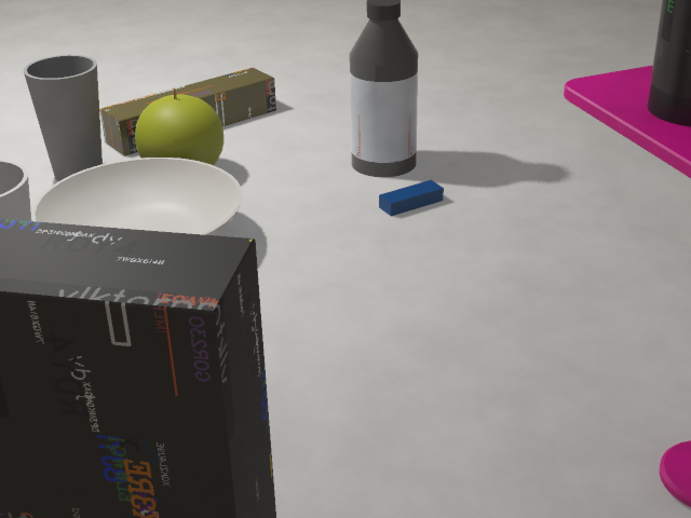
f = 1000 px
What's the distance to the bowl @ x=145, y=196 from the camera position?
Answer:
34.8in.
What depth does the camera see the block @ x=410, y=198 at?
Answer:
34.3in.
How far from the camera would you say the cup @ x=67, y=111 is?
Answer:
35.3in.
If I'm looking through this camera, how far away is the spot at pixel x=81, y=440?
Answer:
16.5in.
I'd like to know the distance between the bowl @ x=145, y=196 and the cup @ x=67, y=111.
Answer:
4.2in.
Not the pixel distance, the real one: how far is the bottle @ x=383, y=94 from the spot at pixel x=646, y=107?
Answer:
15.2in.
